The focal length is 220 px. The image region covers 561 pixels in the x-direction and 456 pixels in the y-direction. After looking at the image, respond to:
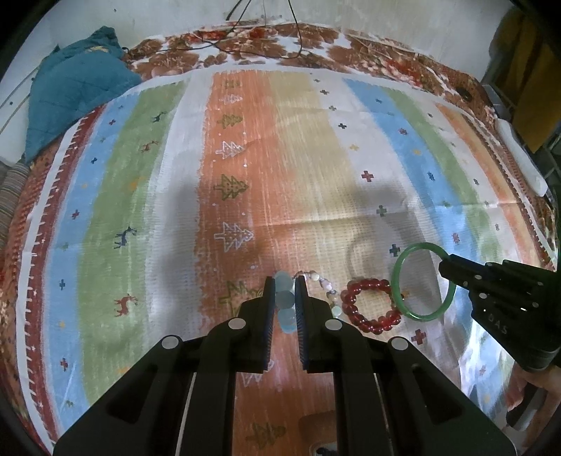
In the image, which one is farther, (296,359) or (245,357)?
(296,359)

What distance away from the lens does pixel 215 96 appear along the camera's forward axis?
337mm

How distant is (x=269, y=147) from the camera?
292mm

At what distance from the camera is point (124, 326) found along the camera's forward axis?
17.0 cm

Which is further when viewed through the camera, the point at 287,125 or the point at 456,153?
the point at 456,153

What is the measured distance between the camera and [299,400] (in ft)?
0.532

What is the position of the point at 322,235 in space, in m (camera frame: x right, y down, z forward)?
(0.043, 0.004, 0.242)

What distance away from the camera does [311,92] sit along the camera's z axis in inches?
14.63

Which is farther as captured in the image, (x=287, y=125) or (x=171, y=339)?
(x=287, y=125)

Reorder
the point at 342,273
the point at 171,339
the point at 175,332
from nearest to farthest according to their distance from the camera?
the point at 171,339 < the point at 175,332 < the point at 342,273

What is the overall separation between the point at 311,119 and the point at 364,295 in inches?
11.33

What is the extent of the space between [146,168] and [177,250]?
0.147 meters

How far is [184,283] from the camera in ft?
0.653

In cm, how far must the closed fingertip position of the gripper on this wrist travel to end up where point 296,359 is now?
10.1

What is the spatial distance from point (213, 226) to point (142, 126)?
26.7 centimetres

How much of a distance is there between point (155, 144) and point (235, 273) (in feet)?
0.809

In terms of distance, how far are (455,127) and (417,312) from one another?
59.6cm

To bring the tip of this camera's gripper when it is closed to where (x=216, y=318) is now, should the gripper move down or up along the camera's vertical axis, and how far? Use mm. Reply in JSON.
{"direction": "down", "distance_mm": 49}

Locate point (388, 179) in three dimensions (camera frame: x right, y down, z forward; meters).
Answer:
(0.156, -0.078, 0.290)

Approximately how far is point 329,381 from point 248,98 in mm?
444

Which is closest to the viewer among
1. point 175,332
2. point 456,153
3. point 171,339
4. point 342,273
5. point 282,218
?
point 171,339

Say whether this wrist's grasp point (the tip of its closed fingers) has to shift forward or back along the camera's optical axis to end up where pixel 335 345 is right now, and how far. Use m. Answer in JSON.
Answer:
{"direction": "back", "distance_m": 0.060}

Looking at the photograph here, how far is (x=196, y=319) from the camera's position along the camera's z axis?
7.28 inches

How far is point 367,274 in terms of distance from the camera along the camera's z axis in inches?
8.95

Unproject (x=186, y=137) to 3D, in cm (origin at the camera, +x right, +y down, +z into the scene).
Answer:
(-15.2, -14.6, 28.6)

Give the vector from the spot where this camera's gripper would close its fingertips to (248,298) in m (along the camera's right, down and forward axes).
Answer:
(-0.035, 0.030, 0.071)

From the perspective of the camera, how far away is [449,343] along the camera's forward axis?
186 mm
